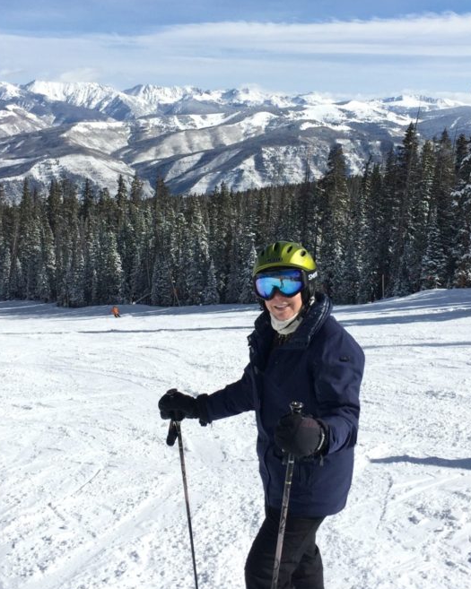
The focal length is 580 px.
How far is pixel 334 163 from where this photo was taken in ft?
180

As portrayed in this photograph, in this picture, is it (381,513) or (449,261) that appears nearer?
(381,513)

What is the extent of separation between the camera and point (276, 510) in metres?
3.11

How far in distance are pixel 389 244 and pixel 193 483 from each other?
154ft

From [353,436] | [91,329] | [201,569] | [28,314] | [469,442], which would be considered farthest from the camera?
[28,314]

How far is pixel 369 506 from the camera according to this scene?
574cm

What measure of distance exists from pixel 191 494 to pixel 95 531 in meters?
1.18

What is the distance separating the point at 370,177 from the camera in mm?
65282

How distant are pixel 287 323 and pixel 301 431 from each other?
0.66 m

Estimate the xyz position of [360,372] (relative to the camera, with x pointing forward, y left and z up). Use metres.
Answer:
(2.89, -0.63, -0.40)

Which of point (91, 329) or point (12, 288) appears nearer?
point (91, 329)

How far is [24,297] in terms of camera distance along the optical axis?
78.9 m

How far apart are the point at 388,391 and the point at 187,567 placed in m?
6.46

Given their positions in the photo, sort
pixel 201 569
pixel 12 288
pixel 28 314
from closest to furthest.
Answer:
pixel 201 569, pixel 28 314, pixel 12 288

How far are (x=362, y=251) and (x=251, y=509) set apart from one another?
148 feet

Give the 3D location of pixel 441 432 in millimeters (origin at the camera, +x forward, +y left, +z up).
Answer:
(7885, -2879, -1928)

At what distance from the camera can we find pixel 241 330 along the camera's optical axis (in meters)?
21.9

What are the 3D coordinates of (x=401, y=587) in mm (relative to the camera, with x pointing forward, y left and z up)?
(4283, -1268, -2241)

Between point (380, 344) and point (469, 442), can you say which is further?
point (380, 344)

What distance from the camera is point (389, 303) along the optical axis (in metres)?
28.8

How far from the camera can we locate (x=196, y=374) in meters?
13.3

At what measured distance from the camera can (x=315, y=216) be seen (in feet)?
175

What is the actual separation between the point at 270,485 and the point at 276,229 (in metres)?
57.8
